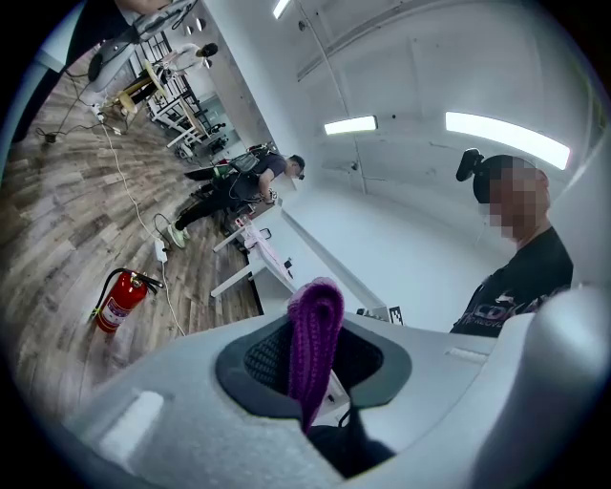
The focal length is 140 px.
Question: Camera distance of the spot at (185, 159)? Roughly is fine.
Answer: I'd estimate 269 cm.

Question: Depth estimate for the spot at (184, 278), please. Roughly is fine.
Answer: Depth: 108 cm.

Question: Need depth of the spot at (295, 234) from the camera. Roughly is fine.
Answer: Maybe 307 cm.

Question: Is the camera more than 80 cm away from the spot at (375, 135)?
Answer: Yep

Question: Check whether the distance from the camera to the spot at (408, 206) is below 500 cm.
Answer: Yep

